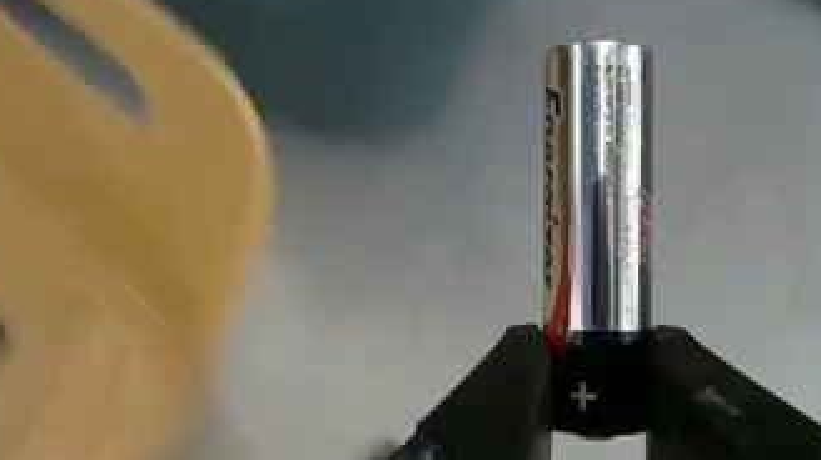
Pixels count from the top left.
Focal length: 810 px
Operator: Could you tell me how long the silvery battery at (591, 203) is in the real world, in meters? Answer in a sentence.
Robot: Physically, the silvery battery at (591, 203) is about 0.054 m in length.
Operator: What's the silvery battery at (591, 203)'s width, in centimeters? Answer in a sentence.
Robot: The silvery battery at (591, 203) has a width of 1.4 cm.
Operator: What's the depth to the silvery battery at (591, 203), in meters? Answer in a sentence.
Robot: The silvery battery at (591, 203) is at a depth of 0.110 m.
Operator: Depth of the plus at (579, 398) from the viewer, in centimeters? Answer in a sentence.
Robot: The plus at (579, 398) has a depth from the camera of 10.2 cm.
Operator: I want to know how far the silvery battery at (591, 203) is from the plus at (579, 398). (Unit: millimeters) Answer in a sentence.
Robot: The real-world distance between the silvery battery at (591, 203) and the plus at (579, 398) is approximately 26 mm.
